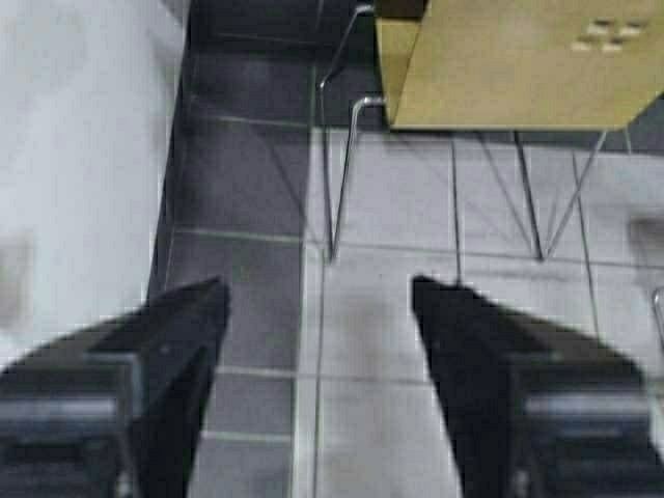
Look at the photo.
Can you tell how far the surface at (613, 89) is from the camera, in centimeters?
around 89.7 cm
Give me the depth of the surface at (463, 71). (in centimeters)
around 84.9 cm
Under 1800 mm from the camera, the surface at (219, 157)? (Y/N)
Y
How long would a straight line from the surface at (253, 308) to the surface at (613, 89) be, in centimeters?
around 72.7 cm
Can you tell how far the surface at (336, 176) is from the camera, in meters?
around 1.425 m
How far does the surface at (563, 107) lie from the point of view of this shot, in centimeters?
around 95.7 cm
